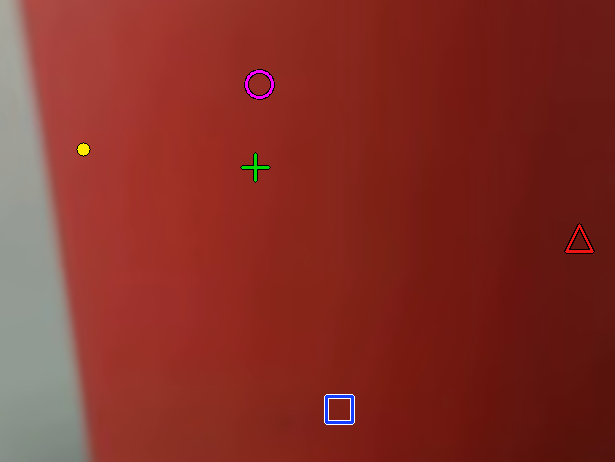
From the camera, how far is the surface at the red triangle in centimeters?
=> ~7.6 cm
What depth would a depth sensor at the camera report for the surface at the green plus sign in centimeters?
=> ~7.4 cm
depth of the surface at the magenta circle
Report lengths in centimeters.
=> ~7.3 cm
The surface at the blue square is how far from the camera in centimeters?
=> ~7.9 cm
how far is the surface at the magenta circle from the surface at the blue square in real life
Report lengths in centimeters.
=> ~2.1 cm
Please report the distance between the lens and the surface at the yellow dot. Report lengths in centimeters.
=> ~7.4 cm
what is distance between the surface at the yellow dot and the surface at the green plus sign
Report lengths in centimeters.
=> ~1.0 cm
